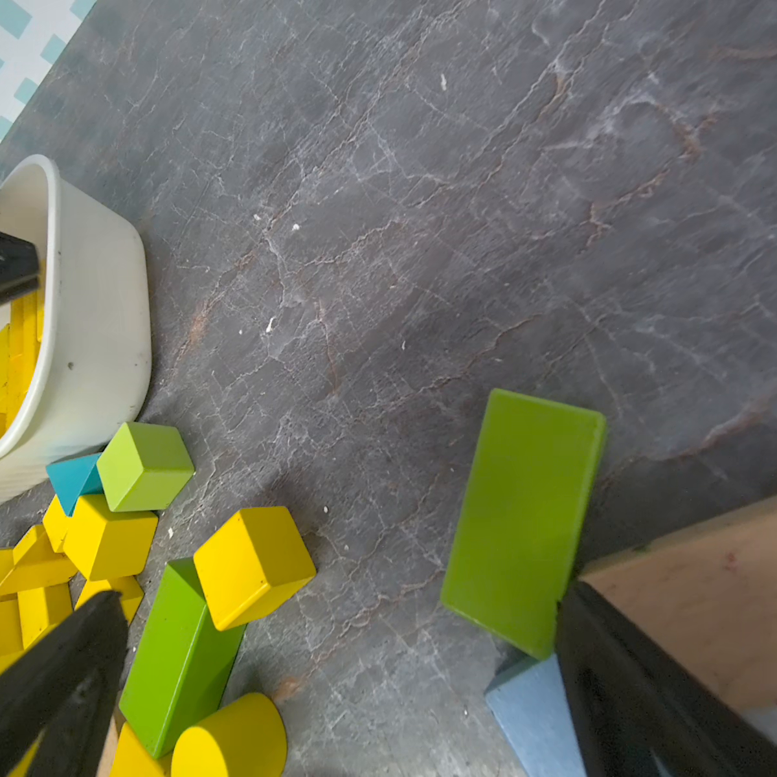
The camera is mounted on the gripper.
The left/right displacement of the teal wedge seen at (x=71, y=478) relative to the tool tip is 142 mm left.
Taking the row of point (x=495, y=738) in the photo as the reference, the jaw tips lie above it.
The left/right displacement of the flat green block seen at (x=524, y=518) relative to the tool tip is 48 mm right.
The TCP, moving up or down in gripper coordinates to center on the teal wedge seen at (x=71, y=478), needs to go 61 mm down.
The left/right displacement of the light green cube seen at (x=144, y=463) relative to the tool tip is 90 mm left.
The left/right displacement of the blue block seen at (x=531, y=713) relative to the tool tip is 52 mm right.
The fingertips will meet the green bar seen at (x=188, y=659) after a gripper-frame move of 57 mm left, 77 mm down and 41 mm forward.
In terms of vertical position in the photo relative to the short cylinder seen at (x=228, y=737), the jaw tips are further up.
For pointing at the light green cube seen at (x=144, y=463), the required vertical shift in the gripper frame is down.
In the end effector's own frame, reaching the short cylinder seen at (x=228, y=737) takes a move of 39 mm left, 89 mm down and 22 mm forward.
